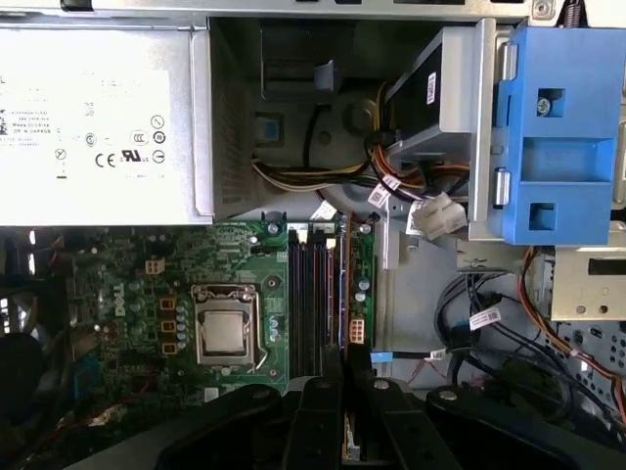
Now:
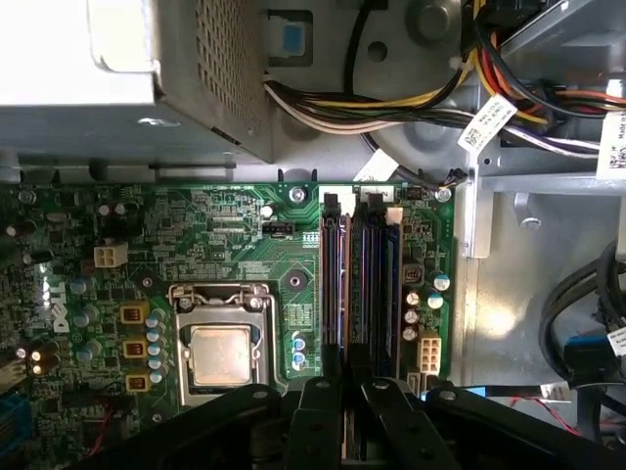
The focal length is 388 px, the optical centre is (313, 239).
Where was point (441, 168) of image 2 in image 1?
[366, 211]
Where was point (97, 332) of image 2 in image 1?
[143, 315]
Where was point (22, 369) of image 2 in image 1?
[95, 339]
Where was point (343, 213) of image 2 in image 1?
[300, 242]
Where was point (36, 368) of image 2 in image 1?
[105, 338]
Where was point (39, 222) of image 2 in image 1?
[109, 245]
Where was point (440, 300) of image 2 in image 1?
[363, 295]
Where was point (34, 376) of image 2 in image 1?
[101, 344]
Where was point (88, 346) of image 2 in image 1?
[137, 324]
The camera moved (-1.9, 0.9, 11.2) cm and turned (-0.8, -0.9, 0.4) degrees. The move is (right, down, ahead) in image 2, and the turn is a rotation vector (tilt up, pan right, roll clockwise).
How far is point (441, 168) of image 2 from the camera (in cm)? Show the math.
Match in image 1: (366, 211)
Lens distortion: small
Corrected for the turn = (366, 211) rotated by (0.8, 0.9, -0.4) degrees = (372, 205)
Shift in x = 372 - 441 = -69 px
Pixels from centre = 372 - 313 = 59 px
Depth = (focal length * move right - pixels from centre * move ahead) / shift = (388 * (-1.9) - 59 * 11.2) / (-69) = (-737.2 - 660.8) / (-69) = -1398 / (-69) = 20.3 cm
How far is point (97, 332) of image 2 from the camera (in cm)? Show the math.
Match in image 1: (143, 315)
Lens distortion: small
Corrected for the turn = (143, 315) rotated by (0.8, 0.9, -0.4) degrees = (151, 310)
Shift in x = 151 - 97 = 54 px
Pixels from centre = 151 - 313 = -162 px
Depth = (focal length * move right - pixels from centre * move ahead) / shift = (388 * (-1.9) - (-162) * 11.2) / 54 = (-737.2 - (-1814.4)) / 54 = 1077.2 / 54 = 19.9 cm
